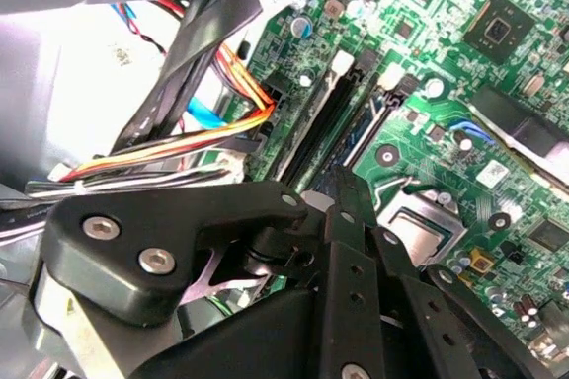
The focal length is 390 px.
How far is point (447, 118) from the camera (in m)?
0.19
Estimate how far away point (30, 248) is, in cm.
18.4
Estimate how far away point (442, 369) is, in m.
0.08
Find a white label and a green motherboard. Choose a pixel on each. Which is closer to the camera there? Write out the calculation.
White label: at (495, 172), depth ≈ 19.9 cm
Green motherboard: at (461, 37), depth ≈ 16.7 cm
Compare the depths: 16.7 < 19.9
Closer: green motherboard
